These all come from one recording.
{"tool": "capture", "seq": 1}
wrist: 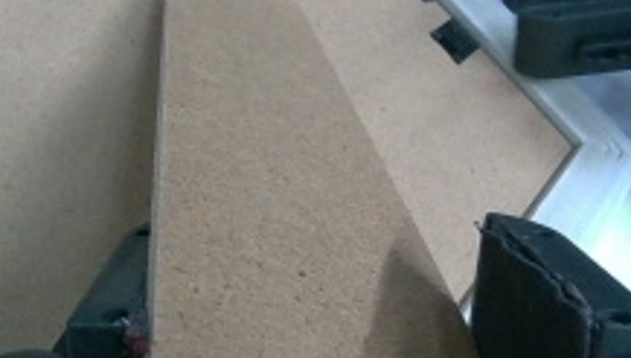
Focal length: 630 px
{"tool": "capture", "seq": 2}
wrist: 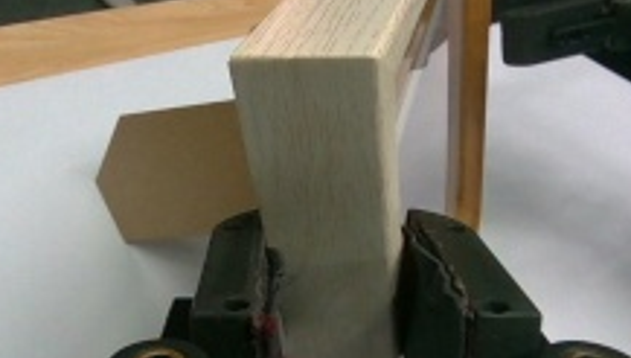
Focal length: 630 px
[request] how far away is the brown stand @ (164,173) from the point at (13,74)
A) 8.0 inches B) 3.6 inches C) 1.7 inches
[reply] A
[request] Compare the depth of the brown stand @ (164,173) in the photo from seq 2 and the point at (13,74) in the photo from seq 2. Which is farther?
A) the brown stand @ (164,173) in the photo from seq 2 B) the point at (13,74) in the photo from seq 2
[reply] B
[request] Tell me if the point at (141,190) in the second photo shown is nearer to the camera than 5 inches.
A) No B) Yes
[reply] A
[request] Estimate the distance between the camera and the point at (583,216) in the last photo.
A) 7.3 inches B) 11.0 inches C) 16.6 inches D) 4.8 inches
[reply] C
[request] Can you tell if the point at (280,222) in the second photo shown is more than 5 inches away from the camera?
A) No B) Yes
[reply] A
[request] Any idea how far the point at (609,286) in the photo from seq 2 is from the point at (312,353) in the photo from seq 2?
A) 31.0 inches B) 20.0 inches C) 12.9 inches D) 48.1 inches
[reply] C
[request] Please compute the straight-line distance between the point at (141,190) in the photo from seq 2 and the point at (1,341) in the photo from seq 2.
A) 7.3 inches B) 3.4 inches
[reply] B
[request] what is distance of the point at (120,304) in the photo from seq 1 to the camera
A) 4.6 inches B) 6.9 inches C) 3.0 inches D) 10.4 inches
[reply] C
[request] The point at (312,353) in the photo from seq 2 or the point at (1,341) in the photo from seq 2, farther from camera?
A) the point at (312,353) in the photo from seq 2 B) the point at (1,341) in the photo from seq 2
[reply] B
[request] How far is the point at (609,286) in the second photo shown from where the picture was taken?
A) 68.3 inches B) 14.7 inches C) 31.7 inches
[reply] B
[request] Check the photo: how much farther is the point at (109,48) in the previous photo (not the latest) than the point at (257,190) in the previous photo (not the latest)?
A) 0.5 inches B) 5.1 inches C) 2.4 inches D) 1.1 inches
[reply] C
